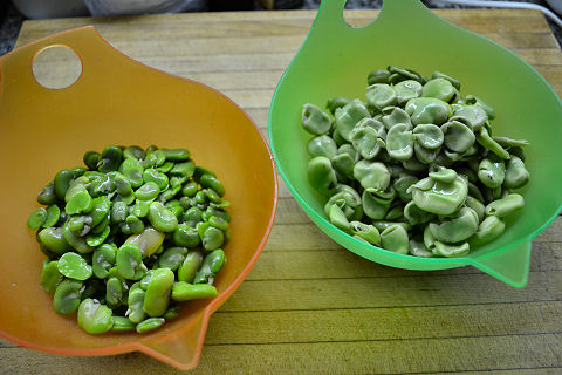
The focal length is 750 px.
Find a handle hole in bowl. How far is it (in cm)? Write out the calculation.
Location: (56, 67)
Endpoints: (32, 69), (81, 65)
Apparent size = sqrt((81 - 32)**2 + (69 - 65)**2) = 49 px
Actual size ~ 3.2 cm
Depth = focal length * actual size / apparent size = 750 * 3.2 / 49 = 49.0 cm
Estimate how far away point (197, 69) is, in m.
0.488
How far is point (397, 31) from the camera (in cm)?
43.6
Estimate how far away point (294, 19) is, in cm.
51.9
